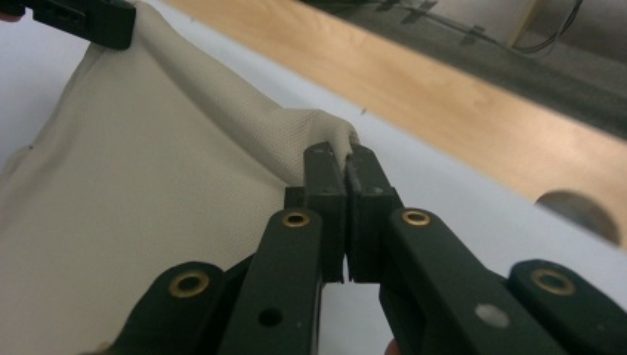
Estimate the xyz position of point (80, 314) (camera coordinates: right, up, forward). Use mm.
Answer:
(-116, -69, 160)

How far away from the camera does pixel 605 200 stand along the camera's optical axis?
212 mm

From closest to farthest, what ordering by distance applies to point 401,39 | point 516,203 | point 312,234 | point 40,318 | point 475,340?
point 475,340
point 312,234
point 40,318
point 516,203
point 401,39

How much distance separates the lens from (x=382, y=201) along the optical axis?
0.260 feet

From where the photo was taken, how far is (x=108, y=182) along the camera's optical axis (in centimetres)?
17.6

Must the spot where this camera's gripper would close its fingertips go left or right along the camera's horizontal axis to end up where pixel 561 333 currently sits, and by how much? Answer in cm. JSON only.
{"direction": "right", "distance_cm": 2.9}

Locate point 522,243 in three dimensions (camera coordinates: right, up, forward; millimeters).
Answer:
(118, -37, 180)

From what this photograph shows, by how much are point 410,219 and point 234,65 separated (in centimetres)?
24.4

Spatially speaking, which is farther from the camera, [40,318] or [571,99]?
[571,99]

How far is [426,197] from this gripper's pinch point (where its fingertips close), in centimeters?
10.5

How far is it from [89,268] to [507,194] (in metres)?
0.241

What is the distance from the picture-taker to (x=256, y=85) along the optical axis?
26.0 cm

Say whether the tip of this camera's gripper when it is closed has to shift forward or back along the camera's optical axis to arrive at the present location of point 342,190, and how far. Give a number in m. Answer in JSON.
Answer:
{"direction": "back", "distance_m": 0.029}

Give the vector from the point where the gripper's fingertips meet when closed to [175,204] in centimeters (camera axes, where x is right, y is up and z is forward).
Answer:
(-8.2, -0.8, 5.8)

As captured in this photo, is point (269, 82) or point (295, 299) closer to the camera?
point (295, 299)

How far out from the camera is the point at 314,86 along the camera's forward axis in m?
0.255

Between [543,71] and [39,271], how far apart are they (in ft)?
5.114

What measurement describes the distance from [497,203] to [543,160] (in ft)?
0.234

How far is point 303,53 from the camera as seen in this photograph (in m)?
0.307

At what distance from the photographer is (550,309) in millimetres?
51

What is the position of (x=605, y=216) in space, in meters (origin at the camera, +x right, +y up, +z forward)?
(0.189, -0.025, 0.206)

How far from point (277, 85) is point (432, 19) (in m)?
1.475

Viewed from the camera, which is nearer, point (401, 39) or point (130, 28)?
point (130, 28)

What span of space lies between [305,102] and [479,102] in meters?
0.143

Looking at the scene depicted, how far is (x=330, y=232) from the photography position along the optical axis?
0.267 feet

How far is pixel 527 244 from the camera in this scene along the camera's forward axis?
0.588ft

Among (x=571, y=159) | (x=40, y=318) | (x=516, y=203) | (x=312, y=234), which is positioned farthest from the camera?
(x=571, y=159)
